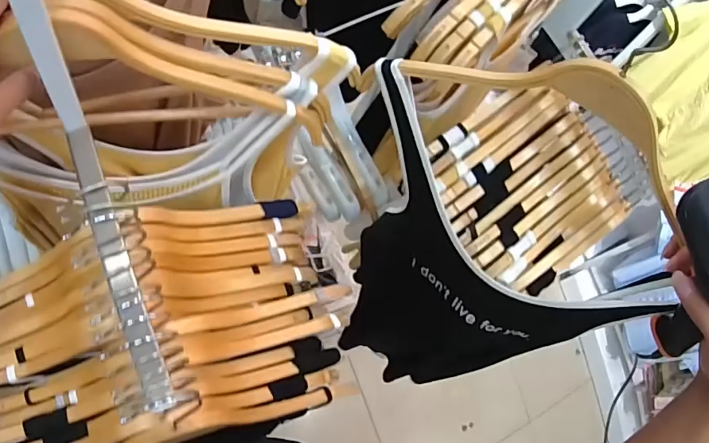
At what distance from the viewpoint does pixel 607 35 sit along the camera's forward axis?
133.5 cm

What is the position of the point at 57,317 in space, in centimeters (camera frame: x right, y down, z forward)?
(-23.9, 7.6, 33.9)

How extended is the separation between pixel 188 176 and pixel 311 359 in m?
0.215

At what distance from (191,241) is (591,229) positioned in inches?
17.57

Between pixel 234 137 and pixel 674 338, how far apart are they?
44.7 cm

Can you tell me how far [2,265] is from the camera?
576mm

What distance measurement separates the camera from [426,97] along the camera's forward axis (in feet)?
2.060

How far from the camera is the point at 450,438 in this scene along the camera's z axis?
145.6cm

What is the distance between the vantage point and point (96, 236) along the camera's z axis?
0.278 m

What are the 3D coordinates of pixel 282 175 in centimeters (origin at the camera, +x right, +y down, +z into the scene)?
(-7.9, -5.1, 54.0)

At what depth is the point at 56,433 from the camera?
0.317 m

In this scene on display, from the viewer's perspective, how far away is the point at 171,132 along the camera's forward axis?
1.762 feet

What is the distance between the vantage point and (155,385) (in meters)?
0.259

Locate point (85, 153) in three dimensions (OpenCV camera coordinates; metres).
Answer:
(-0.177, -0.051, 0.293)

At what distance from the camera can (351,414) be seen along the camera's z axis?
1.411 m
